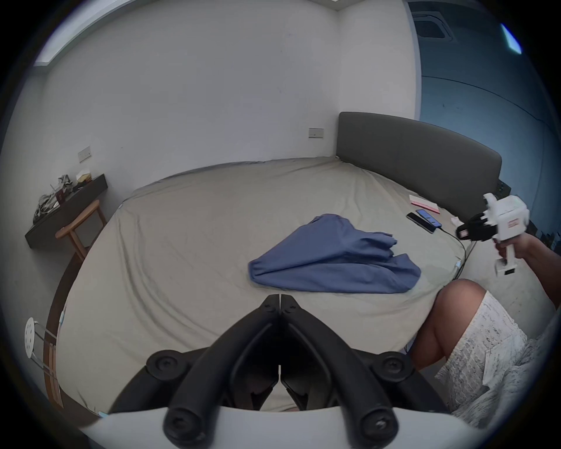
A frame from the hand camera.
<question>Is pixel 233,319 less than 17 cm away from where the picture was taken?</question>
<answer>no</answer>
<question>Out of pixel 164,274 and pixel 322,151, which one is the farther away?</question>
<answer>pixel 322,151</answer>
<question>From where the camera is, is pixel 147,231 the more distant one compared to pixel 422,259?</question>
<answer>yes</answer>
